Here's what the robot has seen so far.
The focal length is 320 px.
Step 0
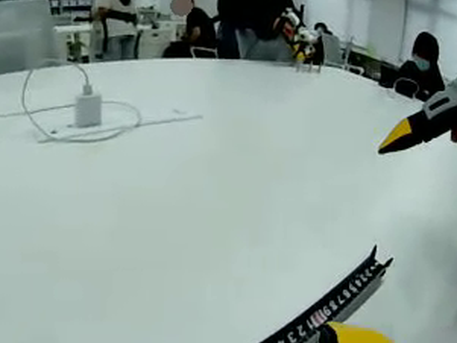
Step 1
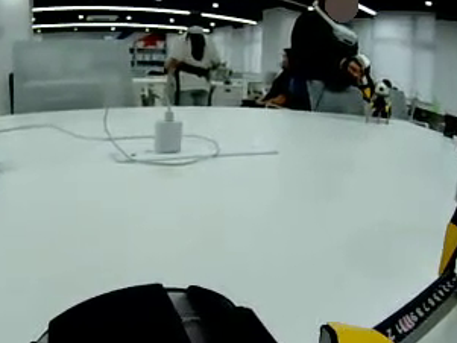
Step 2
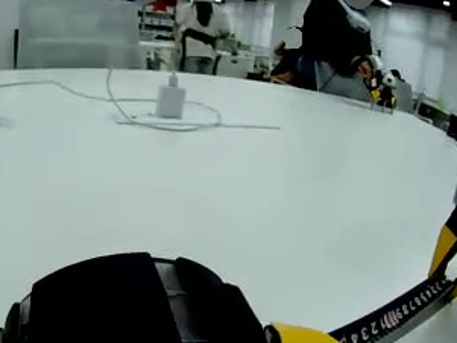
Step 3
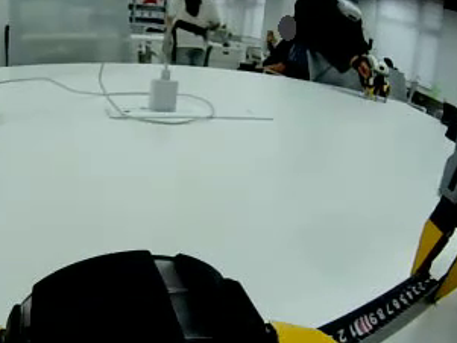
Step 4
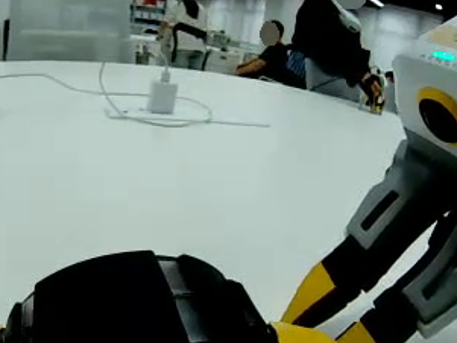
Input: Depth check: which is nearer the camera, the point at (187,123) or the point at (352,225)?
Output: the point at (352,225)
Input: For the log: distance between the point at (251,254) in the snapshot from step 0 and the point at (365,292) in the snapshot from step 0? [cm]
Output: 11.3 cm
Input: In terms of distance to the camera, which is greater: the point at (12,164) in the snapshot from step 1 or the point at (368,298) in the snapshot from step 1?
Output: the point at (12,164) in the snapshot from step 1
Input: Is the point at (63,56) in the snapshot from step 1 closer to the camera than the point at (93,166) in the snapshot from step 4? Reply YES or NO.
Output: NO
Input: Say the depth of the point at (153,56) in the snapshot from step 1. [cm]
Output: 494.1 cm
